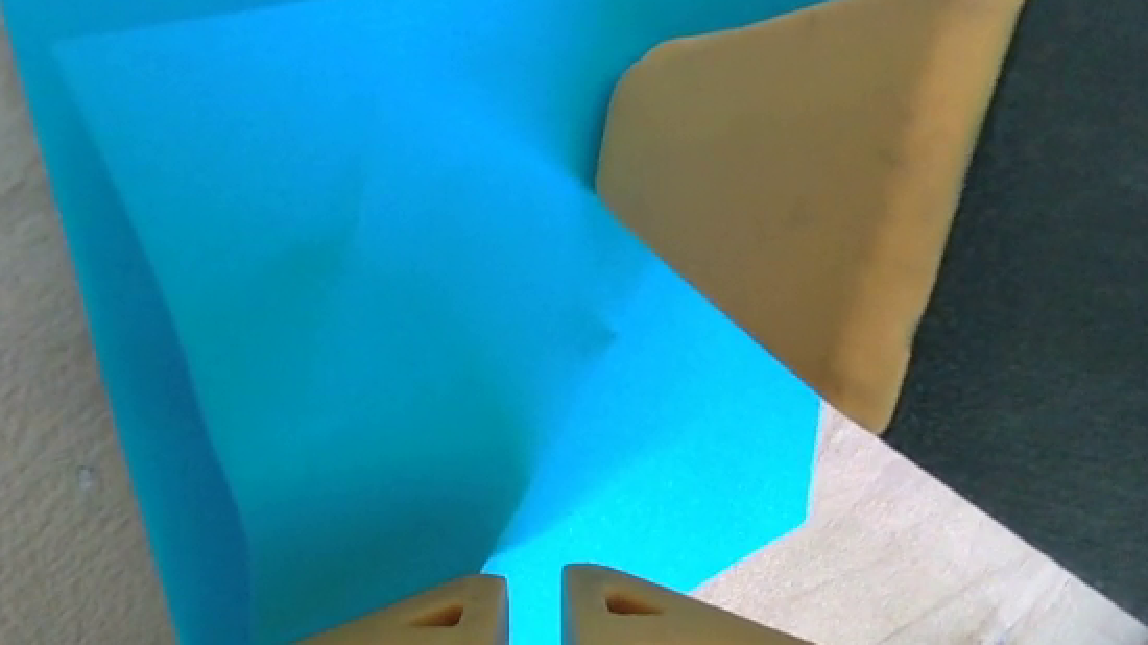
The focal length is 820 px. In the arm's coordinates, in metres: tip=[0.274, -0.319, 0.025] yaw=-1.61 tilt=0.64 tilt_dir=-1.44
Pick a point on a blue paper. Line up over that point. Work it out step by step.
Blue paper: at (324, 44)
Where the gripper would land: (489, 565)
Gap right in the picture ≈ -0.016 m
Gap up in the picture ≈ 0.061 m
Picture right, in the arm's axes = (cos(yaw), sin(yaw)) = (cos(-1.61), sin(-1.61)) = (-0.039, -0.999)
Picture up, in the arm's axes = (-sin(yaw), cos(yaw)) = (0.999, -0.039)
Move = gap right × picture right + gap up × picture up = -0.016 × (-0.039, -0.999) + 0.061 × (0.999, -0.039) = (0.062, 0.014) m
Goal = tip + move = (0.274, -0.319) + (0.062, 0.014) = (0.336, -0.305) m
Length of the move = √(0.062² + 0.014²) = 0.064 m
Already lined up (within 0.02 m)? 0.064 ≥ 0.02, so no
